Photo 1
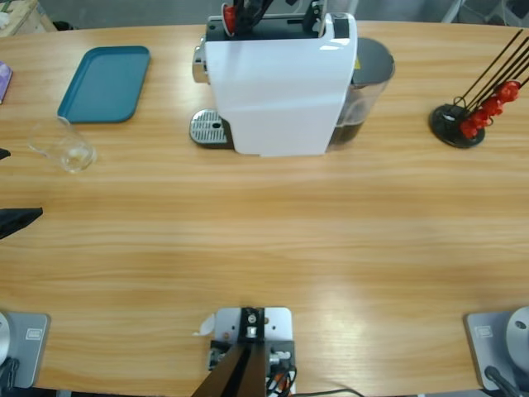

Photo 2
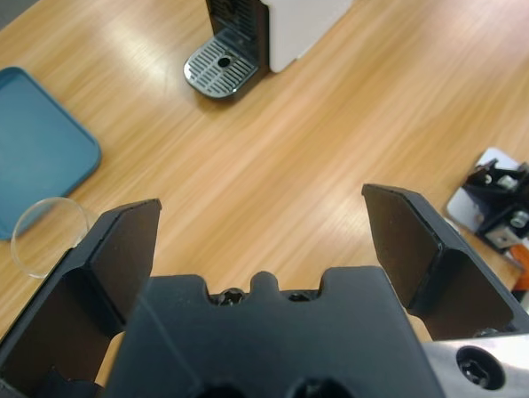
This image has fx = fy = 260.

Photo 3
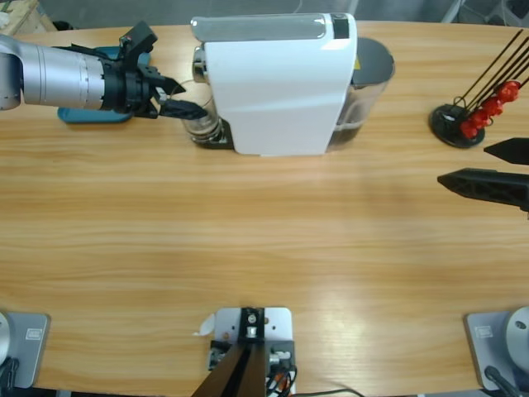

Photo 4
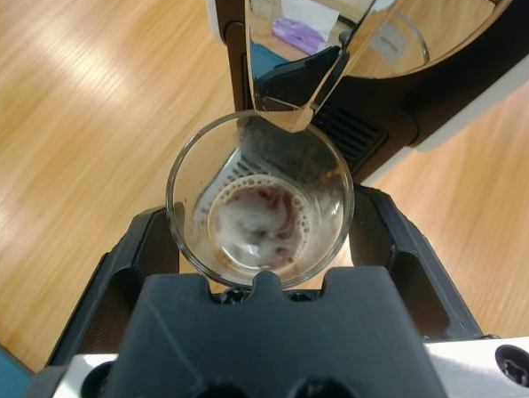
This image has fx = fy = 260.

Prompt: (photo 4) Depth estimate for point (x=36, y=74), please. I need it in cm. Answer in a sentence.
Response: Point (x=36, y=74) appears at a camera distance of 23.7 centimetres.

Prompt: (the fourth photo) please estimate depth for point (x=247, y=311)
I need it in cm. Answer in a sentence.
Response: Point (x=247, y=311) has a depth from the camera of 5.1 centimetres.

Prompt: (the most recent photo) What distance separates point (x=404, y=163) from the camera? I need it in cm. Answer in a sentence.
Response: The camera sees point (x=404, y=163) at a depth of 22.4 centimetres.

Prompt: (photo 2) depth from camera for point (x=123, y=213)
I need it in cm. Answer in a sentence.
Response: The image puts point (x=123, y=213) at a depth of 9.5 centimetres.

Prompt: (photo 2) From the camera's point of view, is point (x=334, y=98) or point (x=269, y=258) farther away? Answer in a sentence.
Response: Of point (x=269, y=258) and point (x=334, y=98), the one sitting further away is point (x=334, y=98).

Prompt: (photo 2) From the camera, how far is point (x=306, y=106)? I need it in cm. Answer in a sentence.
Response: Point (x=306, y=106) appears at a camera distance of 35.9 centimetres.

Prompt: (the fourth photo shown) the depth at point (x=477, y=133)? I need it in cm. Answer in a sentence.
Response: The image puts point (x=477, y=133) at a depth of 23.6 centimetres.

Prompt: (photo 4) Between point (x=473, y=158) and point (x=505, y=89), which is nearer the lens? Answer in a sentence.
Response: Looking at point (x=505, y=89) and point (x=473, y=158), the camera sits closer to point (x=505, y=89).

